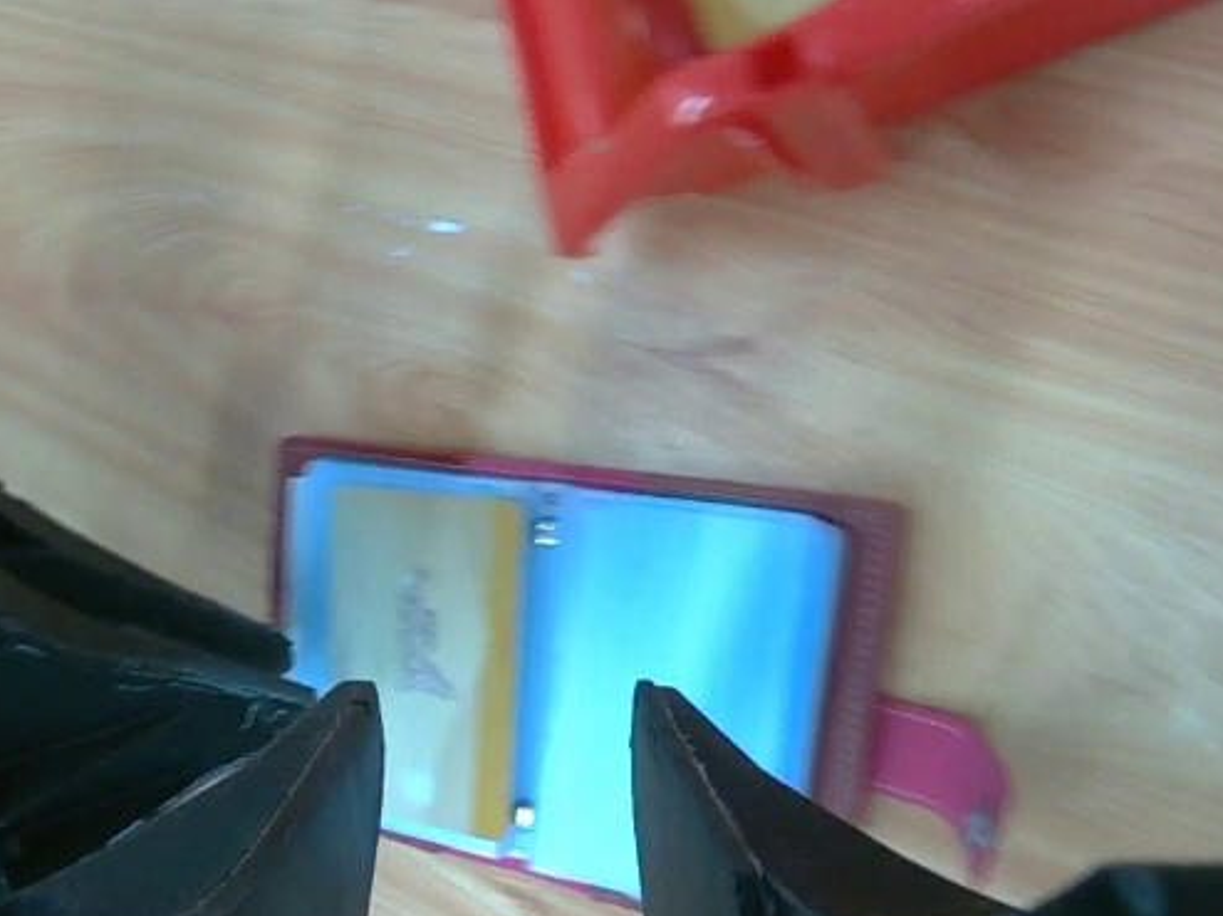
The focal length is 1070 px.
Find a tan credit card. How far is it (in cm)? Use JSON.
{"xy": [432, 550], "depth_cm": 26.4}
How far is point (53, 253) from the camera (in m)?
0.315
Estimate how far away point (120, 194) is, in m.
0.301
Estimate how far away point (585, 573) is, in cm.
24.6
